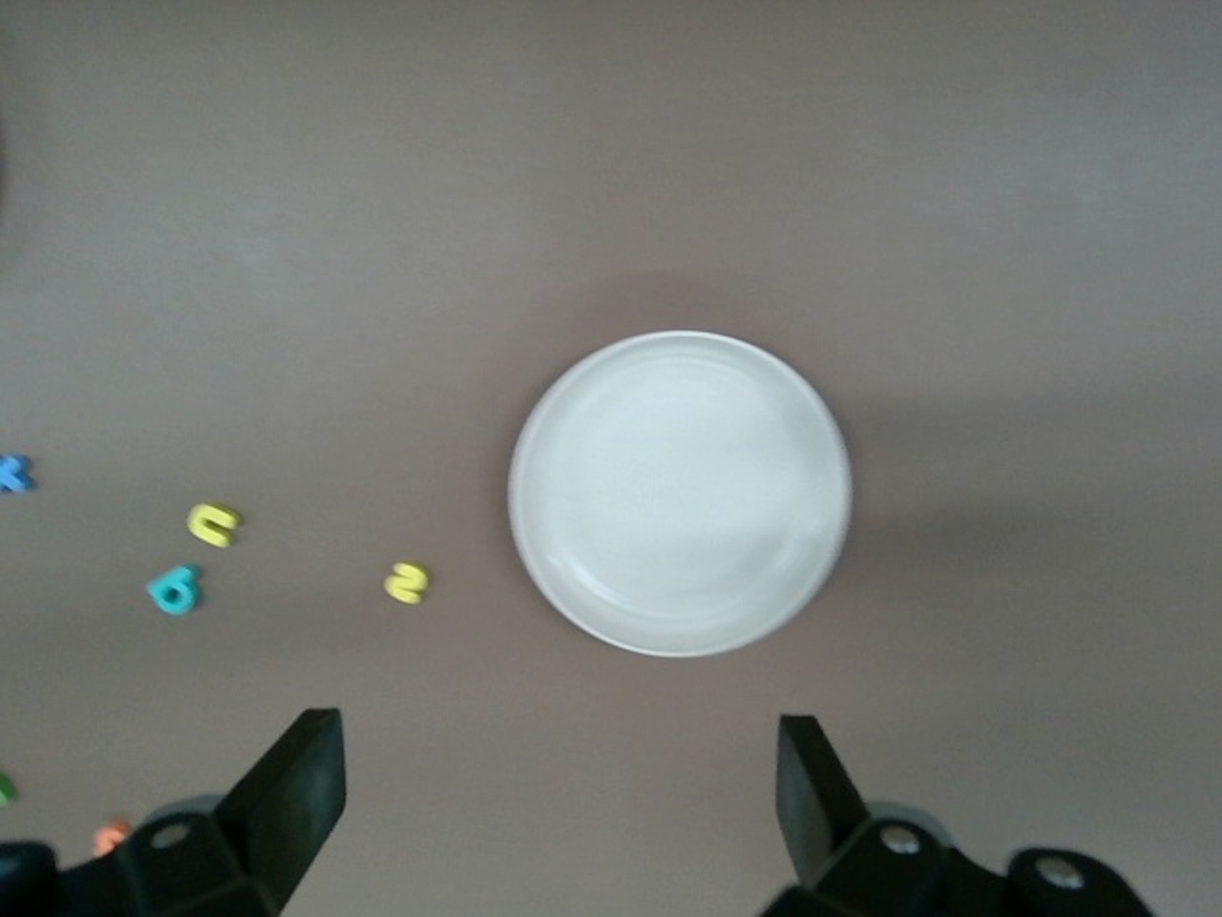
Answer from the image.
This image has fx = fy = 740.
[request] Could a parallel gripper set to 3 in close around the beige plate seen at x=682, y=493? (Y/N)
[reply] N
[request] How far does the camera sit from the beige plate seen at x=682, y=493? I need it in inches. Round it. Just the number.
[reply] 18
